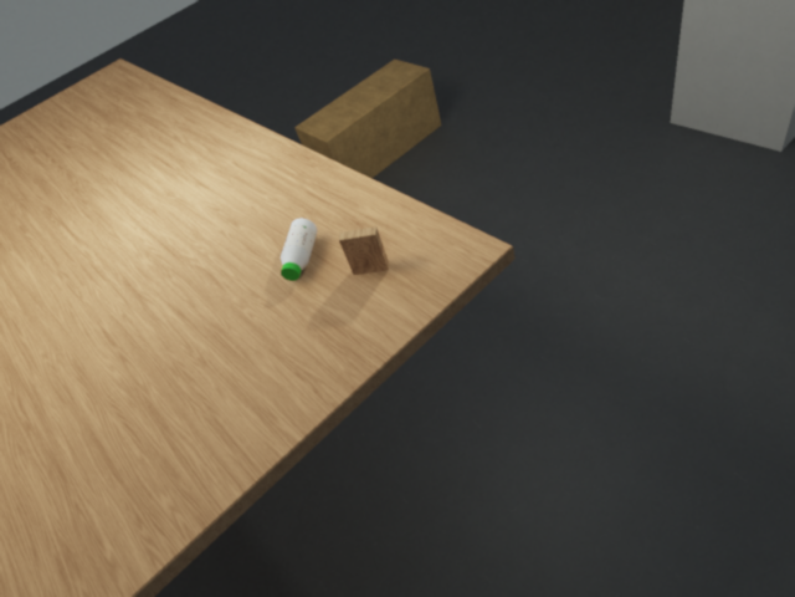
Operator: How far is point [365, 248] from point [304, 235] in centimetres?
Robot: 13.2 centimeters
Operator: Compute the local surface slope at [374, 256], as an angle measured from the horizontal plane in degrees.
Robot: 90°
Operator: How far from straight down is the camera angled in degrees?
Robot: 44°
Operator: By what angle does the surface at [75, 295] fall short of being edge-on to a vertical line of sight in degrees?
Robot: 90°
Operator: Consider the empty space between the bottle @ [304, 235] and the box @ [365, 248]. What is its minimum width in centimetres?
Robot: 7.4 centimeters
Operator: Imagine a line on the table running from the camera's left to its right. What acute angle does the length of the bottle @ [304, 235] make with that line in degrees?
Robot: 84°
